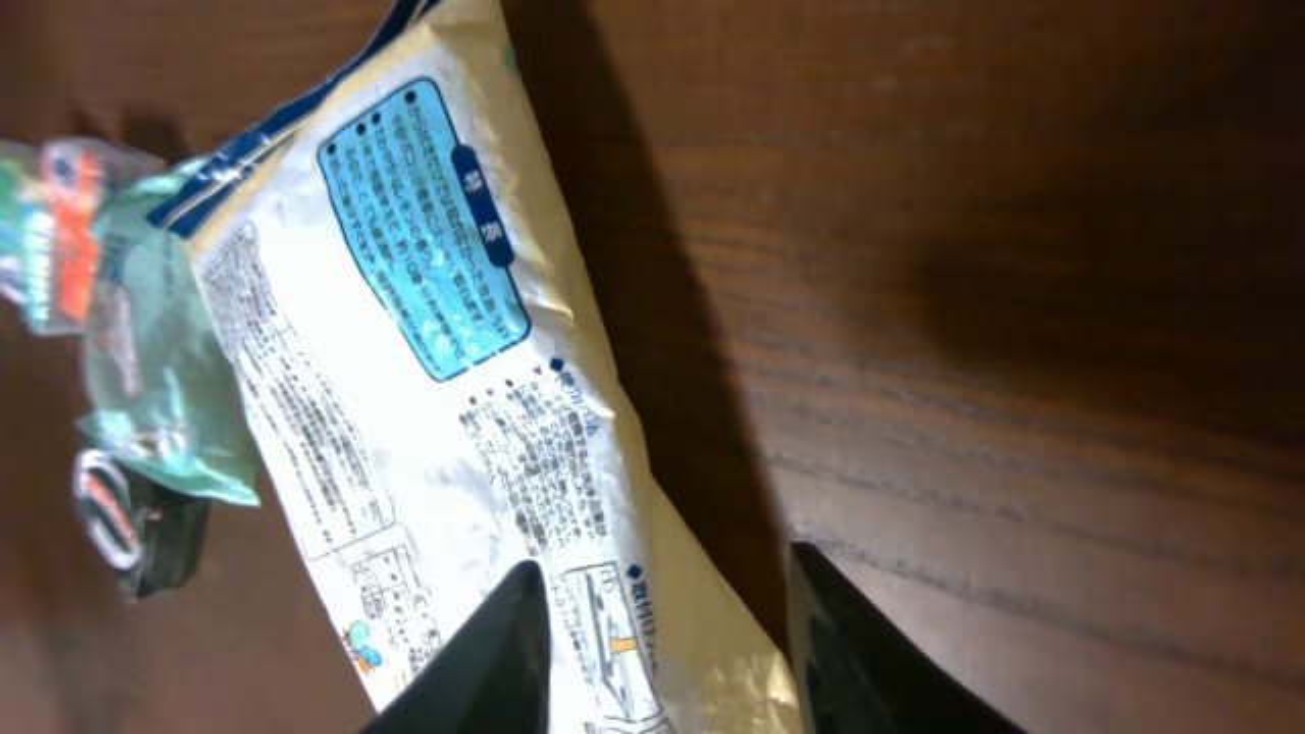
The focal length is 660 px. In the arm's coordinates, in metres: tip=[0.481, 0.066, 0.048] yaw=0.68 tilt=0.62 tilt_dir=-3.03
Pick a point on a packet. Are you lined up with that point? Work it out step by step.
Packet: pixel (388, 264)
Spot straight below the gripper: (787, 497)
Gap right in the picture ≈ -0.076 m
Gap up in the picture ≈ 0.051 m
Picture right, in the arm's axes = (cos(yaw), sin(yaw)) = (cos(0.68), sin(0.68)) = (0.778, 0.629)
Picture up, in the arm's axes = (-sin(yaw), cos(yaw)) = (-0.629, 0.778)
Move = gap right × picture right + gap up × picture up = -0.076 × (0.778, 0.629) + 0.051 × (-0.629, 0.778) = (-0.091, -0.008) m
Target = tip + move = (0.481, 0.066) + (-0.091, -0.008) = (0.390, 0.058) m
Length of the move = √((-0.091)² + (-0.008)²) = 0.091 m
Lined up (within 0.02 m)? 0.091 ≥ 0.02, so no
